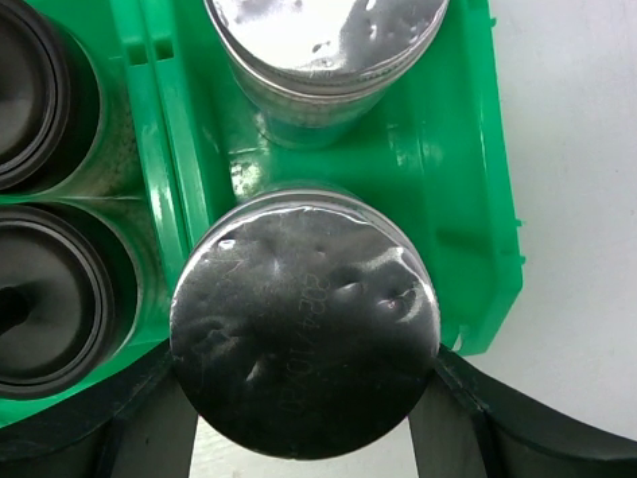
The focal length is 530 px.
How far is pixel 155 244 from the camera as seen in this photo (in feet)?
0.683

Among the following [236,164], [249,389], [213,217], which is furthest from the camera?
[236,164]

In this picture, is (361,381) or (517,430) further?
(361,381)

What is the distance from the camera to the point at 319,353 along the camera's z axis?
0.109 metres

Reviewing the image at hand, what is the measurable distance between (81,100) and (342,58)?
0.090 meters

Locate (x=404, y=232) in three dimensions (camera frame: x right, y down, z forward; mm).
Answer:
(44, -3, 272)

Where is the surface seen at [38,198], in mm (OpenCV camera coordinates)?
(-98, -14, 182)

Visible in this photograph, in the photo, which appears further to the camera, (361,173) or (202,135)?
(361,173)

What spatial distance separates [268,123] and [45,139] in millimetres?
80

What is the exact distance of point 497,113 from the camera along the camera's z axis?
195 millimetres

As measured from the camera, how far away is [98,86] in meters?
0.176

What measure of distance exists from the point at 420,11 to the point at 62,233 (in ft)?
0.379

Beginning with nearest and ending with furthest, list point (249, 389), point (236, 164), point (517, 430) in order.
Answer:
point (517, 430), point (249, 389), point (236, 164)

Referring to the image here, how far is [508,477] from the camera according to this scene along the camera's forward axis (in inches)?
2.63

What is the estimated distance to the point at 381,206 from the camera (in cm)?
27.0

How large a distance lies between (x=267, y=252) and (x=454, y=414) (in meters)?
0.046

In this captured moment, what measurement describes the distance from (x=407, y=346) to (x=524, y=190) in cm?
19.4

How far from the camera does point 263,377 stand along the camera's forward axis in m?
0.110

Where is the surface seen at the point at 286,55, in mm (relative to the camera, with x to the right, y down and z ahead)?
(-7, -40, 117)

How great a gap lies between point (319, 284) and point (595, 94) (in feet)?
0.764

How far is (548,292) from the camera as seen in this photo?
0.919 ft

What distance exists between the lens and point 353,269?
0.107 m

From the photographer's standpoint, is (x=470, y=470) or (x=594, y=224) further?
(x=594, y=224)
